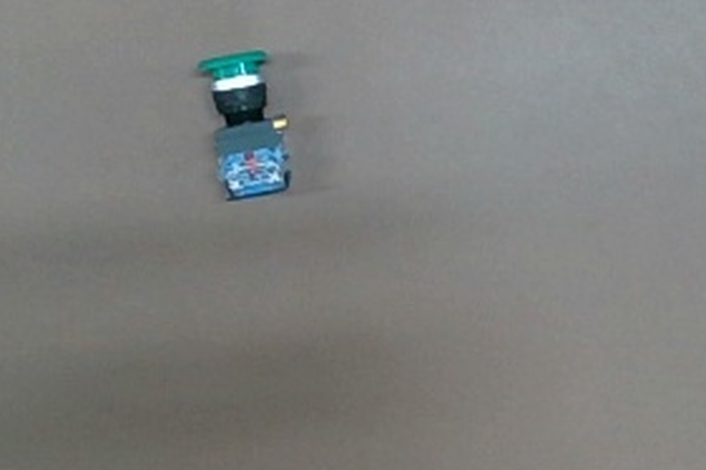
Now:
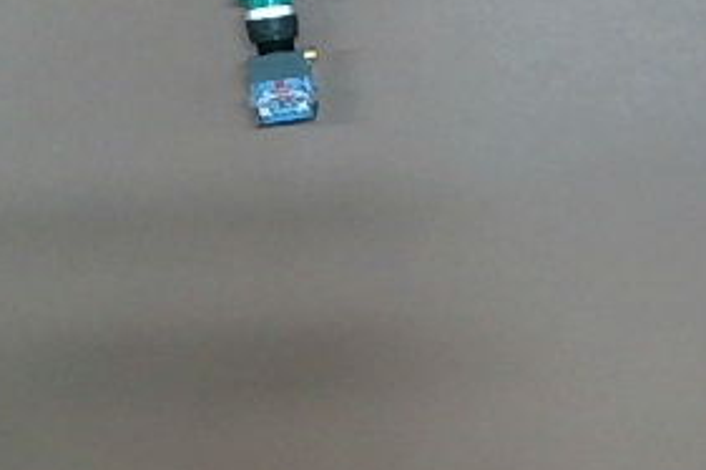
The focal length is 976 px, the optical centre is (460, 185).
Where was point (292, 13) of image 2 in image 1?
[260, 82]
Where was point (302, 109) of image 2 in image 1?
[273, 180]
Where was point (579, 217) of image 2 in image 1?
[564, 278]
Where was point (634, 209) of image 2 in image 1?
[621, 268]
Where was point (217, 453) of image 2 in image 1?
out of view
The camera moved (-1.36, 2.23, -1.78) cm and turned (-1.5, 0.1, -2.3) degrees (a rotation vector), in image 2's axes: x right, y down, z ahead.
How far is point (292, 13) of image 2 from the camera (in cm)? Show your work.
Match in image 1: (260, 82)
Lens distortion: small
With the camera's turn undone = (260, 82) rotated by (1.5, -0.1, 2.3) degrees = (262, 48)
Parallax in y = 48 - 13 = 35 px
Pixels from centre = 48 - 185 = -137 px
Depth = (focal length × move down - pixels from centre × move ahead) / parallax = (976 × 2.23 - (-137) × (-1.78)) / 35 = (2176.48 - 243.86) / 35 = 1932.62 / 35 = 55.2 cm
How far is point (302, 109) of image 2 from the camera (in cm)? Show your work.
Match in image 1: (273, 180)
Lens distortion: small
With the camera's turn undone = (273, 180) rotated by (1.5, -0.1, 2.3) degrees = (272, 147)
Parallax in y = 147 - 109 = 38 px
Pixels from centre = 147 - 185 = -38 px
Depth = (focal length × move down - pixels from centre × move ahead) / parallax = (976 × 2.23 - (-38) × (-1.78)) / 38 = (2176.48 - 67.64) / 38 = 2108.84 / 38 = 55.5 cm
